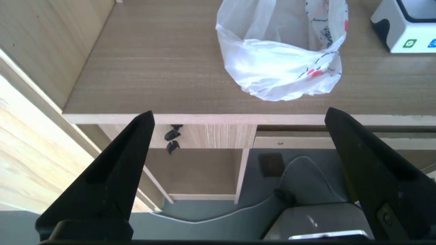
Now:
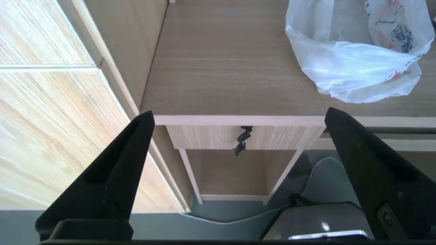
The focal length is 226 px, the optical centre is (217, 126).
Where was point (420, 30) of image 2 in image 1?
[336, 28]
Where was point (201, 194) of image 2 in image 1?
[169, 194]
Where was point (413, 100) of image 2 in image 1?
[336, 98]
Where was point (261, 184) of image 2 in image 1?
[229, 183]
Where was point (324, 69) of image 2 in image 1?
[242, 67]
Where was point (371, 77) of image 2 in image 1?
[284, 75]
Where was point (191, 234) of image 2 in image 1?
[161, 233]
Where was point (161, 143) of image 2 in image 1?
[102, 142]
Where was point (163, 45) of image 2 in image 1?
[100, 45]
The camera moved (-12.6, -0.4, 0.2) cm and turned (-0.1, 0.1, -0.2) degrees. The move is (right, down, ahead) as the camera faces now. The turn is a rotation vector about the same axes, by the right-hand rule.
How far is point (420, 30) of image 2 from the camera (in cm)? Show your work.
Match in image 1: (336, 28)
Lens distortion: small
Corrected for the turn = (336, 28) rotated by (0.1, -0.1, 0.2) degrees = (336, 28)
Parallax in x = 336 − 420 = -84 px
Pixels from centre = 336 − 217 = 119 px
Depth = (focal length × move right − pixels from centre × move ahead) / parallax = (226 × (-12.6) − 119 × 0.2) / (-84) = (-2847.6 − 23.8) / (-84) = -2871.4 / (-84) = 34.2 cm
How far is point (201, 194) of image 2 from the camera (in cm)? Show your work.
Match in image 1: (169, 194)
Lens distortion: small
Corrected for the turn = (169, 194) rotated by (0.1, -0.1, 0.2) degrees = (168, 193)
Parallax in x = 168 − 201 = -33 px
Pixels from centre = 168 − 217 = -49 px
Depth = (focal length × move right − pixels from centre × move ahead) / parallax = (226 × (-12.6) − (-49) × 0.2) / (-33) = (-2847.6 − (-9.8)) / (-33) = -2837.8 / (-33) = 86.0 cm
